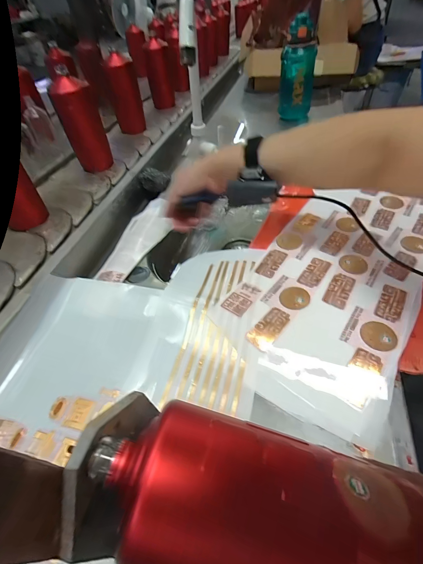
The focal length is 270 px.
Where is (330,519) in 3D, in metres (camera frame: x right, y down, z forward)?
(0.060, 0.119, 0.136)

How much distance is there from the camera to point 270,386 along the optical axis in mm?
298

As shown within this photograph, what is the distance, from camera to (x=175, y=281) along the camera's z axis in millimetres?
418

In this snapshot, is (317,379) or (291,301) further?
(291,301)

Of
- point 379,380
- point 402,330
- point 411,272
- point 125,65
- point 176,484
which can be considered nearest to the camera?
point 176,484

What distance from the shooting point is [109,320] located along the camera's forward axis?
38.4cm

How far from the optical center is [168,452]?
0.509ft

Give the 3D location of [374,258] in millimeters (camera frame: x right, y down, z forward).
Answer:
(239, -35, 395)

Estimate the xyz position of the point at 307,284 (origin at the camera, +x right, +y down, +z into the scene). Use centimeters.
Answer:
(13.2, 0.4, 37.2)

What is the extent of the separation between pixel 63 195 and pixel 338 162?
54.8 cm

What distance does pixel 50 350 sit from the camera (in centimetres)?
36.1

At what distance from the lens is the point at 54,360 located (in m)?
0.351

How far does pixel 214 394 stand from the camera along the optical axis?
29.3 cm

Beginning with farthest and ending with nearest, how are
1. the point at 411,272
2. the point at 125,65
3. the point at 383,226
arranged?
the point at 125,65 → the point at 383,226 → the point at 411,272

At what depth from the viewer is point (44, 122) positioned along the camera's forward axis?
0.658 m

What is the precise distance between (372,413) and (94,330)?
345 mm

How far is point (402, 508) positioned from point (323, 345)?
0.183 m

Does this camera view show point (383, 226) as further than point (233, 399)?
Yes

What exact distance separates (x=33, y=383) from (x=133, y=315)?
0.473ft

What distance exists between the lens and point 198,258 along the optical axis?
0.447 metres

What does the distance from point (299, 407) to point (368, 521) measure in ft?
0.503

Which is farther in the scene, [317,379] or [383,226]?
[383,226]

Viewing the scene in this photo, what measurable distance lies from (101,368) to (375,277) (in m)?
0.382
